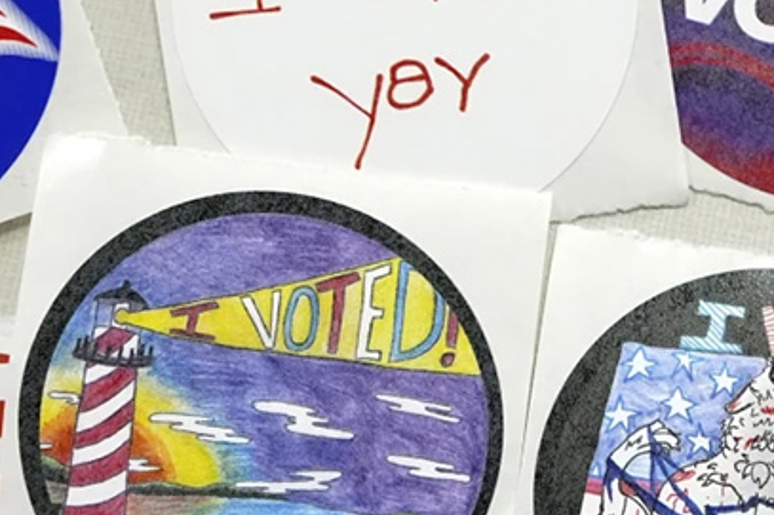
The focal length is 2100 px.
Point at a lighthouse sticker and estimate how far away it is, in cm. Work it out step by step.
Location: (259, 426)
Opposite edges: (23, 407), (497, 445)
Size in pixels = sqrt((497 - 23)^2 + (445 - 407)^2) = 476 px
Physical size: about 5.0 cm
Depth = focal length * physical size / size in pixels = 2100 * 5.0 / 476 = 22.1 cm
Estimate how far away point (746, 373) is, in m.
0.224
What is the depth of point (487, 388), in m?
0.223
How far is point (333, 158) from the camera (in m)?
0.223
